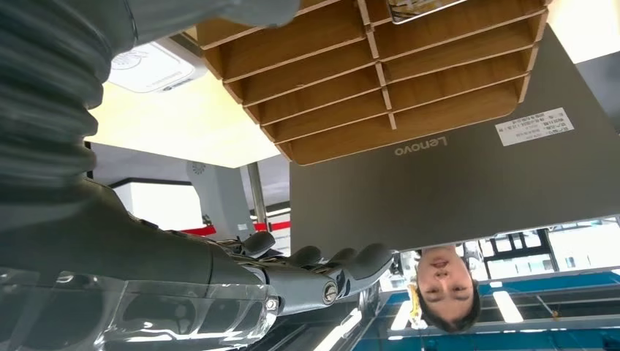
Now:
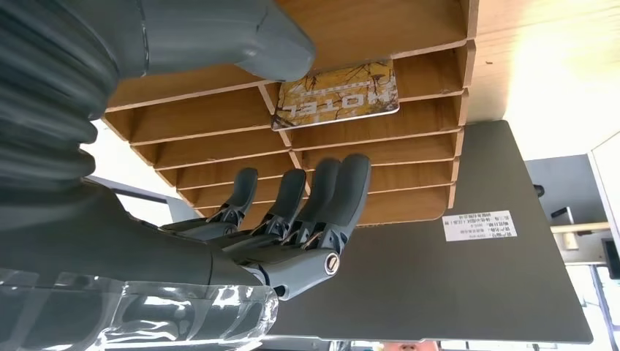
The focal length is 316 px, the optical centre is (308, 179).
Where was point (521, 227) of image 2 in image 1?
[576, 121]
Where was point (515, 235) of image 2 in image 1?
[571, 128]
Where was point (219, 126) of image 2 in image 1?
[310, 47]
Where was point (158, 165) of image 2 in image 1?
[246, 101]
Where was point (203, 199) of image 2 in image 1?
[283, 133]
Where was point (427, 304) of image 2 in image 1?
[495, 204]
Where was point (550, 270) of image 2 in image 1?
[612, 153]
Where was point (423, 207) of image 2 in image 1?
[494, 105]
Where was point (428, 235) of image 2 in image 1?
[485, 144]
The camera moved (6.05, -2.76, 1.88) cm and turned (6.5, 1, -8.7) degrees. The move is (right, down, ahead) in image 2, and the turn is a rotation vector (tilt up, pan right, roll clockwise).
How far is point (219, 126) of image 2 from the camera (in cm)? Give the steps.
Same point in image 1: (310, 47)
Lens distortion: small
Without the rotation = (310, 47) rotated by (-6.5, -1, 8.7) degrees = (321, 89)
Disparity in x = 321 - 219 = 102 px
Pixels from centre = 321 - 308 = 13 px
Depth = (focal length * move right - pixels from centre * move ahead) / disparity = (316 * 6.05 - 13 * 1.88) / 102 = (1911.8 - 24.44) / 102 = 1887.36 / 102 = 18.5 cm
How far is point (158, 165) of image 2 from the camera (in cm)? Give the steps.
Same point in image 1: (246, 101)
Lens distortion: small
Without the rotation = (246, 101) rotated by (-6.5, -1, 8.7) degrees = (251, 129)
Disparity in x = 251 - 158 = 93 px
Pixels from centre = 251 - 308 = -57 px
Depth = (focal length * move right - pixels from centre * move ahead) / disparity = (316 * 6.05 - (-57) * 1.88) / 93 = (1911.8 - (-107.16)) / 93 = 2018.96 / 93 = 21.7 cm
